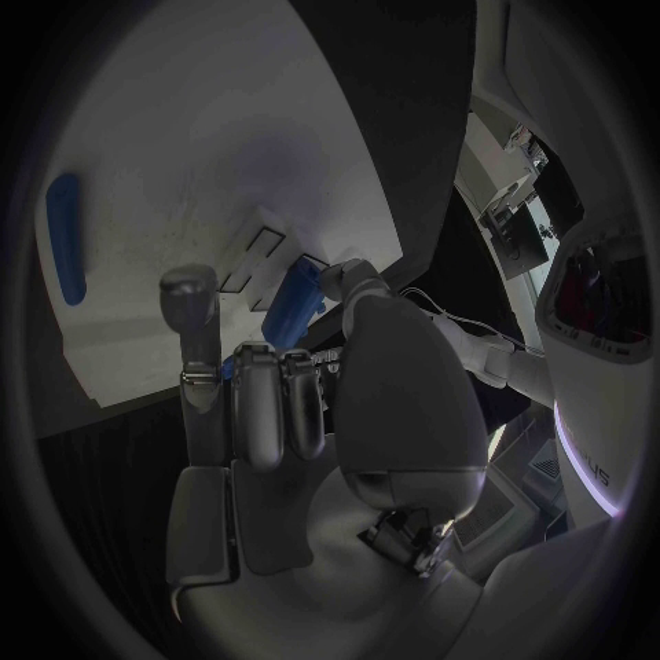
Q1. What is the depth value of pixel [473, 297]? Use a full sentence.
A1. The photo places pixel [473, 297] at a depth of 98 centimeters.

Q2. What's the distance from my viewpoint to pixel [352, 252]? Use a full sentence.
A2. Pixel [352, 252] is at a depth of 20 centimeters.

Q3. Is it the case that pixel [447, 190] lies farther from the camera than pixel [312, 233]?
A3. yep

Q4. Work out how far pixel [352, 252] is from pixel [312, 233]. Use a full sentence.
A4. The straight-line distance between pixel [352, 252] and pixel [312, 233] is 7 centimeters.

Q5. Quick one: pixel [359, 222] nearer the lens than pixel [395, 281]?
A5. yep

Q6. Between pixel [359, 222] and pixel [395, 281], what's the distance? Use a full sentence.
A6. In the real scene, pixel [359, 222] and pixel [395, 281] are separated by 35 centimeters, point to point.

